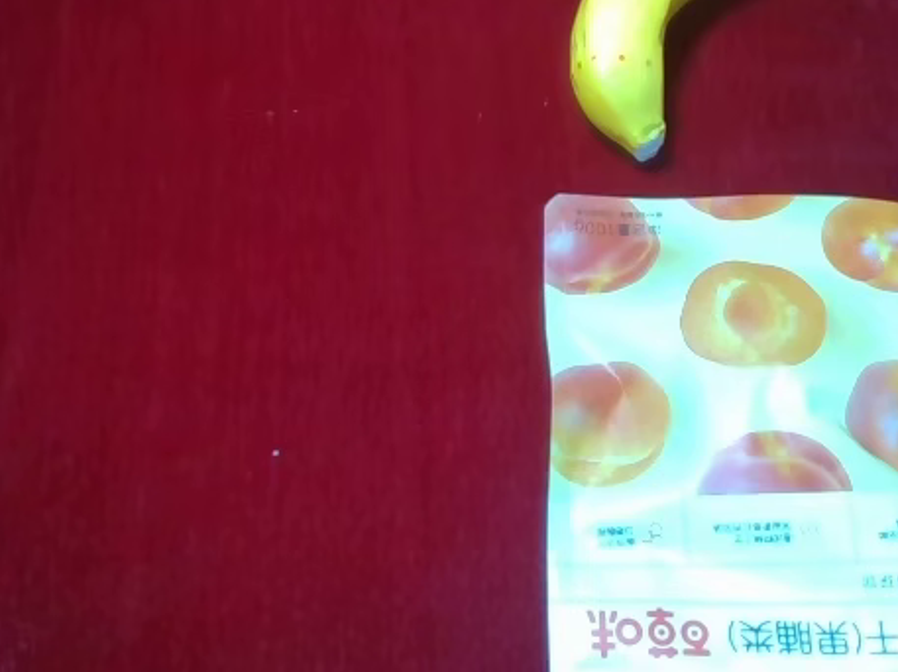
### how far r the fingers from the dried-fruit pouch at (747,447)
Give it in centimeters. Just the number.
25.7

